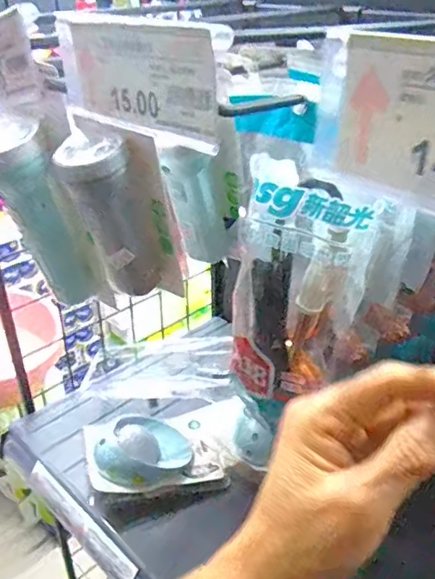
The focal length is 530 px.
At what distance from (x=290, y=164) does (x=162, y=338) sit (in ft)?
1.56

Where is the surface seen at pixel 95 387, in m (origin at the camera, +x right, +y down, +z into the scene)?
(-0.157, 0.125, 0.686)

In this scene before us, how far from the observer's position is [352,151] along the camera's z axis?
15.9 cm

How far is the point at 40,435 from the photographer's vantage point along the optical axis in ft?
2.10

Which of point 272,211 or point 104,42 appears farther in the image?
point 272,211

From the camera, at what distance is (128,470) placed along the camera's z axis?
1.770ft

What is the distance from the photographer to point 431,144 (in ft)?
0.46

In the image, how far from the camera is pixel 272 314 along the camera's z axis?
0.37 m

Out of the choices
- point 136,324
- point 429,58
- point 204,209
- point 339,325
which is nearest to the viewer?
point 429,58

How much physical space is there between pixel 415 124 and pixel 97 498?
48.4 centimetres

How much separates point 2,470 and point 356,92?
7.048 ft

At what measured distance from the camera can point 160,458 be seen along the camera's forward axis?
1.821 ft

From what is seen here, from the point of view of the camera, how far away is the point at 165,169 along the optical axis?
0.40m

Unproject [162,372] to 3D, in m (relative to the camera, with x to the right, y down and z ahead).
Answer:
(-0.073, 0.111, 0.710)

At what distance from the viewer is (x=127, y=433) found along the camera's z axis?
0.56m

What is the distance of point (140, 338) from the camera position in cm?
75.5

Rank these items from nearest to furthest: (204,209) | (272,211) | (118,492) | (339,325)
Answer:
(272,211)
(339,325)
(204,209)
(118,492)

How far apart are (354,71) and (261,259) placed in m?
0.21

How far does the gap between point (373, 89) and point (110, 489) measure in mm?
482

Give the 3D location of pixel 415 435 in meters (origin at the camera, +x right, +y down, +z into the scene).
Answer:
(0.082, 0.061, 0.218)

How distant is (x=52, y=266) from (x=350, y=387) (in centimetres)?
37.2

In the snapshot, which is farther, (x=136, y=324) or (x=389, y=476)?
(x=136, y=324)

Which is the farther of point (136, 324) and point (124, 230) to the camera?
point (136, 324)
